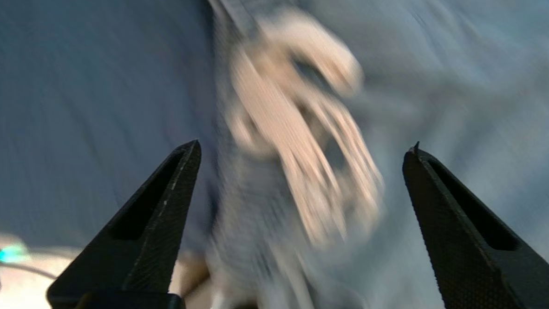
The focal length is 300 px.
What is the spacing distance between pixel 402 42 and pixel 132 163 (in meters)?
0.226

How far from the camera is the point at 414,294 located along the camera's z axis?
0.903 feet

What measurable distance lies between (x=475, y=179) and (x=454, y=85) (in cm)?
8.8

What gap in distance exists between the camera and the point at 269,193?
0.791 feet

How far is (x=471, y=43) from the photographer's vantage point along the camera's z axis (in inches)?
10.07

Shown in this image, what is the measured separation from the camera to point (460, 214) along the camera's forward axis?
0.264ft

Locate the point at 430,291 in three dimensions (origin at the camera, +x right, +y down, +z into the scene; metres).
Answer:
(0.146, 0.128, 0.275)

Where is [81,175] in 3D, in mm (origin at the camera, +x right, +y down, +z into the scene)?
(-142, 16, 224)

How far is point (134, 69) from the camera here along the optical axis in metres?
0.217

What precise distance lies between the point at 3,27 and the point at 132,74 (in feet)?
0.272

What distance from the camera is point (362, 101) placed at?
0.792 feet

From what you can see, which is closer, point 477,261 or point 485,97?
point 477,261

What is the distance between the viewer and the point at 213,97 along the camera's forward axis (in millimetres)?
227

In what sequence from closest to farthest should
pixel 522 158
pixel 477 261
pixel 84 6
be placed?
pixel 477 261 < pixel 84 6 < pixel 522 158

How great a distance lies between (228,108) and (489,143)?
0.239 meters

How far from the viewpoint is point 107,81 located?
21.4 cm

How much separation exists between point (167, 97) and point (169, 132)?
0.025 metres

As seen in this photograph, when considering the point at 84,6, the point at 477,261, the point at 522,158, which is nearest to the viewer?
the point at 477,261

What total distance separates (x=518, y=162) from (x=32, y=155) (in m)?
0.413

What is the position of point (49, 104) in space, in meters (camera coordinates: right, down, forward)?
(-0.155, -0.035, 0.210)

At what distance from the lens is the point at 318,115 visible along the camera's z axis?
0.721ft

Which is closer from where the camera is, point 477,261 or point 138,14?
point 477,261
